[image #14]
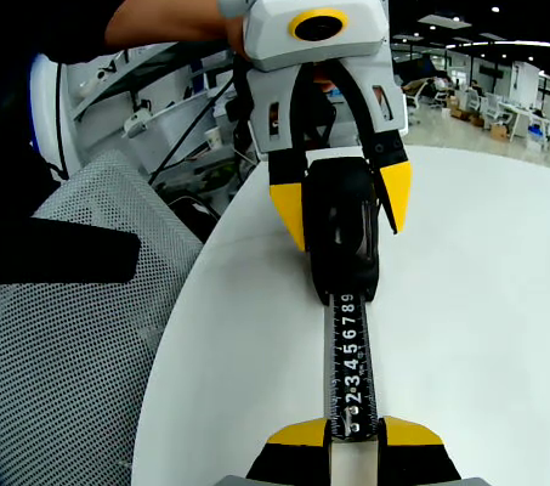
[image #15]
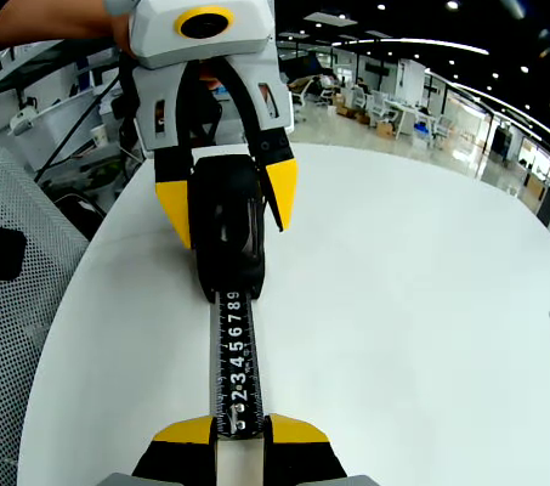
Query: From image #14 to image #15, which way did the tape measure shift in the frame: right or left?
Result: left
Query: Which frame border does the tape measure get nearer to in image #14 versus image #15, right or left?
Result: right
